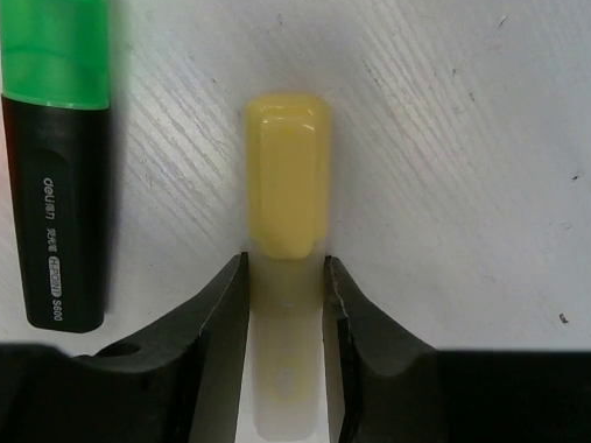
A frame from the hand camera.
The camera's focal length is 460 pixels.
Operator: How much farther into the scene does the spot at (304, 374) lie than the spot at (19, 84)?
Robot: 1.6 inches
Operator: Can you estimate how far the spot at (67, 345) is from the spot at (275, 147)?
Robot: 4.2 inches
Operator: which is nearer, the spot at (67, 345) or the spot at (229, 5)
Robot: the spot at (229, 5)
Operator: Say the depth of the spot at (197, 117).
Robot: 5.2 inches
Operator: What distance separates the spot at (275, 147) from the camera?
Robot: 4.8 inches
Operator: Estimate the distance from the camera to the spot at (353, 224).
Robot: 5.7 inches
